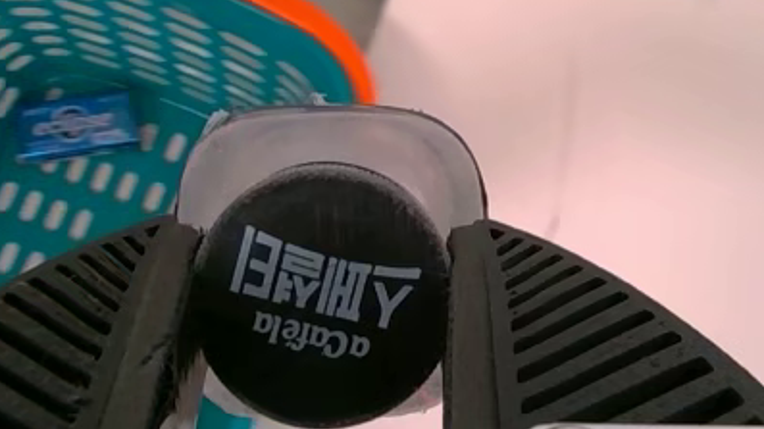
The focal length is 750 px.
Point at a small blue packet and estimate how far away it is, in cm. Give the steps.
Position in the image: (91, 124)
Endpoints: (18, 136), (133, 115)
Size in the image = √((133 − 18)² + (136 − 115)²) = 117 px
True size ≈ 7.5 cm
Depth = focal length × true size ÷ size in the image = 750 × 7.5 ÷ 117 = 48.1 cm
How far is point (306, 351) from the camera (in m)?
0.111
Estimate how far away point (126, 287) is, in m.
0.105
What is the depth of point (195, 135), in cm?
52.6
